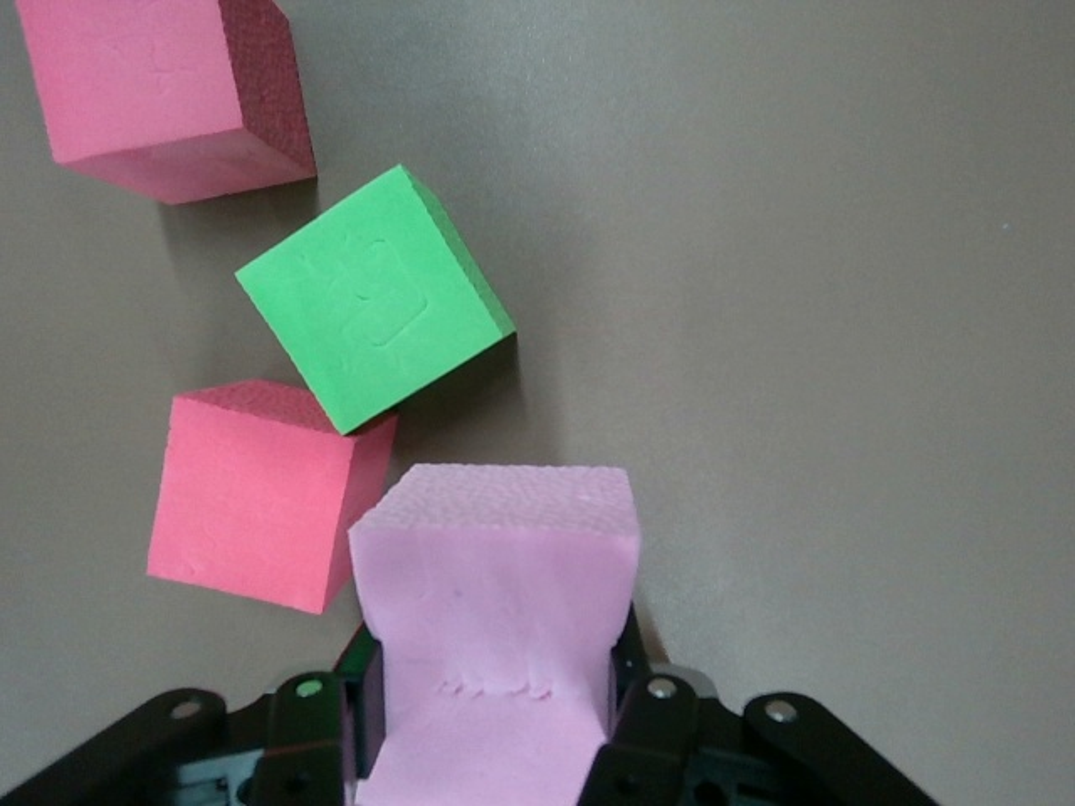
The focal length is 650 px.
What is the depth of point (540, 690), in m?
0.136
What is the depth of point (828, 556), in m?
0.272
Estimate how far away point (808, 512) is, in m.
0.269
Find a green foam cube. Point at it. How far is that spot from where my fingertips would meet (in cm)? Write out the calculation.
Where the fingertips would meet: at (502, 656), depth ≈ 16.4 cm
Green foam cube: at (373, 298), depth ≈ 19.8 cm
Forward = object depth - fingertip depth = 19.8 - 16.4 = 3.4 cm
Right of the fingertips ≈ -4.1 cm
Down from the fingertips ≈ -9.6 cm
Total distance = sqrt(forward^2 + right^2 + down^2) = sqrt(3.4^2 + (-4.1)^2 + (-9.6)^2) = 11.0 cm
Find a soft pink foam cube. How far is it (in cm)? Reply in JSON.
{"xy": [498, 570], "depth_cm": 13.1}
